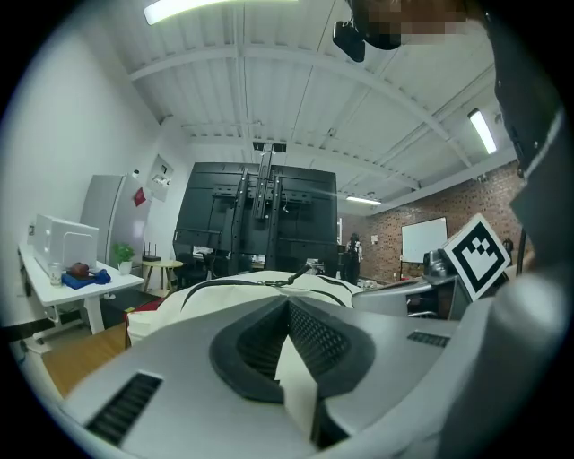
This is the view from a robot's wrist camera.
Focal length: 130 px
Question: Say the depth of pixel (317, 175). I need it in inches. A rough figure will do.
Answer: 41 in

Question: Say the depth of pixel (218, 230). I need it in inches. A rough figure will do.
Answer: 34 in

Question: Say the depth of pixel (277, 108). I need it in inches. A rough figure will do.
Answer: 65 in

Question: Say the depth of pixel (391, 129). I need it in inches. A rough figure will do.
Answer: 65 in

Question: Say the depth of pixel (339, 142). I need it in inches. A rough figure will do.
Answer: 89 in

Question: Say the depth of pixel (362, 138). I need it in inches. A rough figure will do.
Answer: 80 in

